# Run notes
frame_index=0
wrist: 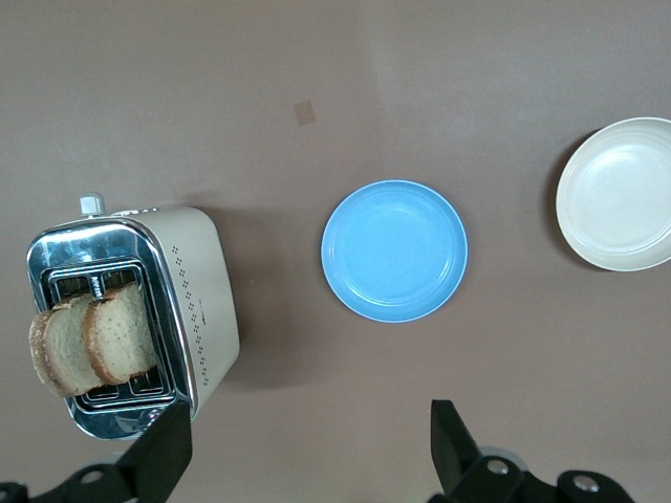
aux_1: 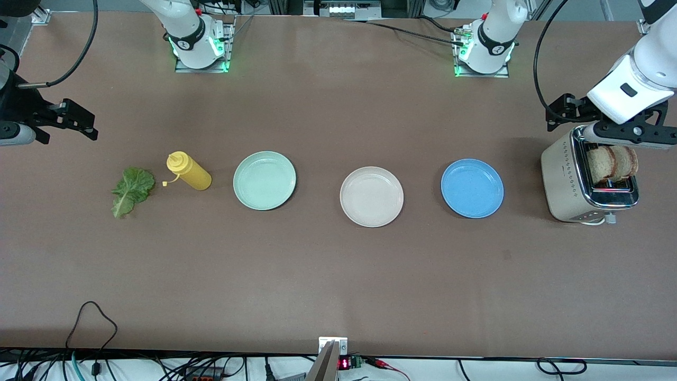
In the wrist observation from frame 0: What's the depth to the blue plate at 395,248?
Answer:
About 56.7 cm
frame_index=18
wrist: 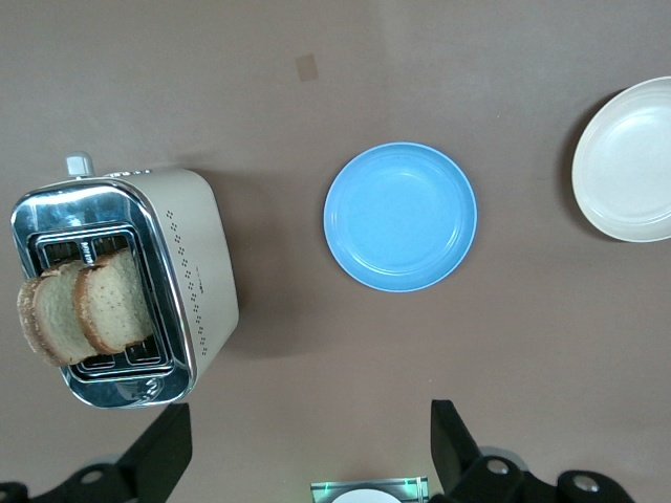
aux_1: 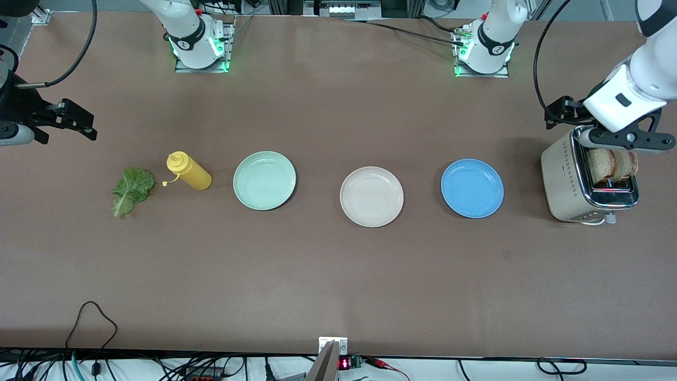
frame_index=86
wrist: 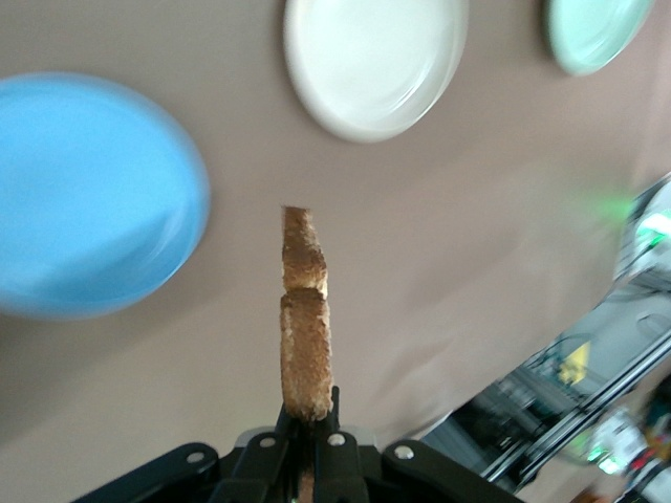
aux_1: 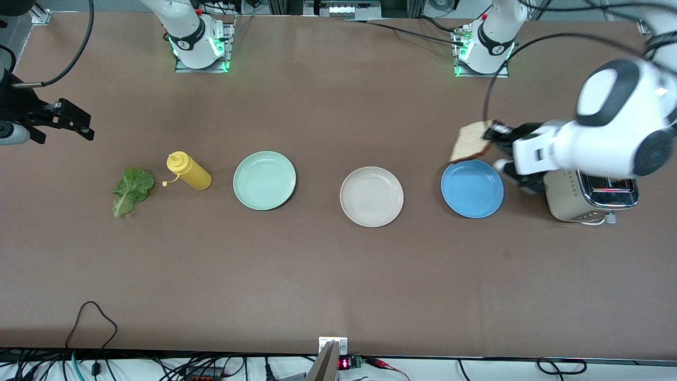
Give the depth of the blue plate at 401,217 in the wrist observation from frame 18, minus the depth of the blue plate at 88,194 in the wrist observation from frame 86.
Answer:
19.8 cm
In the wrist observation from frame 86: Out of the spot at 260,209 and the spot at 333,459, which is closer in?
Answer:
The spot at 333,459
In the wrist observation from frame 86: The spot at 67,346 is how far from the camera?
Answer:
About 39.9 cm
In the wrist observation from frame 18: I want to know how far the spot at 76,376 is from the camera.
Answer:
About 43.6 cm
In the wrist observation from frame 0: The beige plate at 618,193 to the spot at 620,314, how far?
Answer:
About 17.6 cm
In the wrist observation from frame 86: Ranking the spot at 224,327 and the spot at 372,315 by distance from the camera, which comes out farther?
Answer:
The spot at 372,315
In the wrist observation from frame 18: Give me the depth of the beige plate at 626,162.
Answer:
About 50.3 cm
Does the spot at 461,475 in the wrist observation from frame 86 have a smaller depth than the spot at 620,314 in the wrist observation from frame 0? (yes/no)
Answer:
Yes
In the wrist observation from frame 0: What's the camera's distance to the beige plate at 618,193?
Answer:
About 52.9 cm
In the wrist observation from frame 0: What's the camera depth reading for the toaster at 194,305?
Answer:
About 46.5 cm
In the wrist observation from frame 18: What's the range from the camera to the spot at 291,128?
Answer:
About 52.9 cm
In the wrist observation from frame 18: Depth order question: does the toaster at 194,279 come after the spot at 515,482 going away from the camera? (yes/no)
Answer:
Yes
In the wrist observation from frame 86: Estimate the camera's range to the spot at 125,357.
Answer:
About 43.5 cm
